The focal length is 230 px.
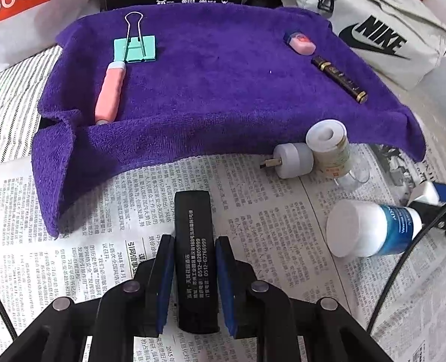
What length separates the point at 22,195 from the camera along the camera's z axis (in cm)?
11.4

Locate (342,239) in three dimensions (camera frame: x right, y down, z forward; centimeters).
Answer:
(7.3, 3.5, 12.4)

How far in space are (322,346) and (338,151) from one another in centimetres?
11.3

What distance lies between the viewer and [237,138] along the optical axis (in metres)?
0.142

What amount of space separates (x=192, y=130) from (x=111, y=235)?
7.6 cm

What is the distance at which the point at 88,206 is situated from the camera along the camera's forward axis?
124mm

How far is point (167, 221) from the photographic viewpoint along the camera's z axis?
130mm

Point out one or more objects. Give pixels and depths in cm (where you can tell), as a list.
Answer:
- white plug adapter [291,160]: 14.1 cm
- small white-capped jar [329,148]: 13.4 cm
- teal binder clip [135,46]: 18.3 cm
- purple towel [216,89]: 18.4 cm
- black rectangular bar [195,261]: 10.9 cm
- grey Nike bag [366,10]

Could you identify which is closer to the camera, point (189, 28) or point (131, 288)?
point (131, 288)

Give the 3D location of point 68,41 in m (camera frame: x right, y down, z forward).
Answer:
(-0.144, -0.138, 0.156)

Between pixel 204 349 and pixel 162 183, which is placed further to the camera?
pixel 162 183

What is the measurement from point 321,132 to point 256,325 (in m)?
0.125

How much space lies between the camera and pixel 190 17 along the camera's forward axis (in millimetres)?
226

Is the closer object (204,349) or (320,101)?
(204,349)

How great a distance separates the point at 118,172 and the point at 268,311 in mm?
119

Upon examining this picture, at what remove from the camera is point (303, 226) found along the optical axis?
0.468ft

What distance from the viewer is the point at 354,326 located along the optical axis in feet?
0.180

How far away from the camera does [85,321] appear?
2.27 inches
